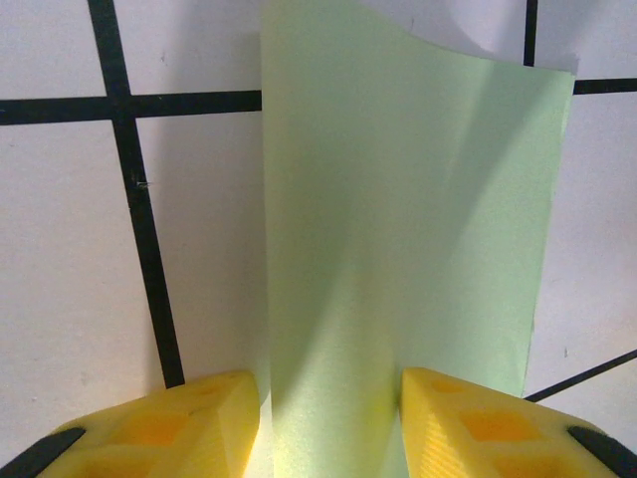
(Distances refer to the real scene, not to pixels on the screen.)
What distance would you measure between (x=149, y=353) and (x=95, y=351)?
0.010 m

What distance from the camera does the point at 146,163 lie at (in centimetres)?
7.3

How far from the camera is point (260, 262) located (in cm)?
8.6

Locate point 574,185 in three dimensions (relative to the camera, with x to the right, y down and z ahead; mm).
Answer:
(79, -17, 120)

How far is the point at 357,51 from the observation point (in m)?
0.079

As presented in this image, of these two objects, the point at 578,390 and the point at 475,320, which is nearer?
the point at 475,320

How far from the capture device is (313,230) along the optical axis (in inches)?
3.26

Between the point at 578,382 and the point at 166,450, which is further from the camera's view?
the point at 578,382

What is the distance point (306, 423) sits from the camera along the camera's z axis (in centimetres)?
9.3

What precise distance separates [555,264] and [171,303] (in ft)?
0.375

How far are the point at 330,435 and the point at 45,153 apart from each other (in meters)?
0.085

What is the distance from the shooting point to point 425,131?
92 millimetres

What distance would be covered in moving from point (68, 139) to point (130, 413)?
0.049 meters

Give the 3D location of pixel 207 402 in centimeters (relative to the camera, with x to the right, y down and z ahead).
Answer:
(-2.0, 3.0, 7.2)

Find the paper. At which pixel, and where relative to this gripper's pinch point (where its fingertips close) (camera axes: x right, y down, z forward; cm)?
[398, 219], offset (1.8, -3.9, -0.2)

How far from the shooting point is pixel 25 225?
6.7 centimetres

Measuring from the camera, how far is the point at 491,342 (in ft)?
0.387

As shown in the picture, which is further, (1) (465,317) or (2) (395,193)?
(1) (465,317)
